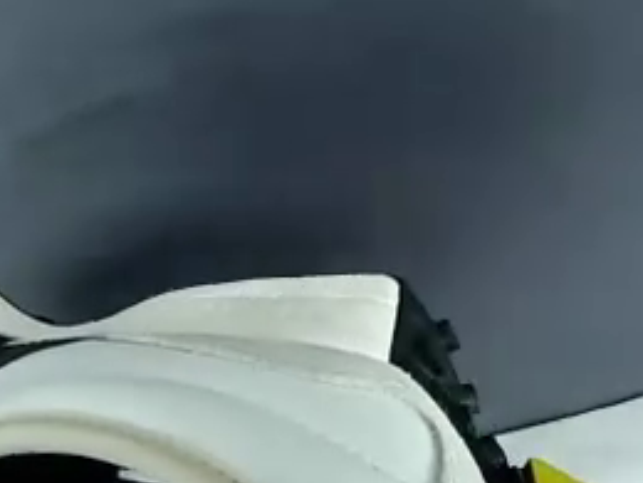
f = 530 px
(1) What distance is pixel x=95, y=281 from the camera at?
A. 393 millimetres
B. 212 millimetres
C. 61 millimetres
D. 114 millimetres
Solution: A
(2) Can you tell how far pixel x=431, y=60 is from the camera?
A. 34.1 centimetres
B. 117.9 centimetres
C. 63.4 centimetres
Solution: A
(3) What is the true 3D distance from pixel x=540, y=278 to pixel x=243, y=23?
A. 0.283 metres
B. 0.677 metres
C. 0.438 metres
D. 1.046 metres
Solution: A
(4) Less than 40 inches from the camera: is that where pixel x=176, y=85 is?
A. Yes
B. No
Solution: A
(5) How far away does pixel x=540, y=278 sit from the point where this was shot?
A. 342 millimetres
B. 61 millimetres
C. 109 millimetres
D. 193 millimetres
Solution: A
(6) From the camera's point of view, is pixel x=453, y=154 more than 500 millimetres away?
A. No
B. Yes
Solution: A
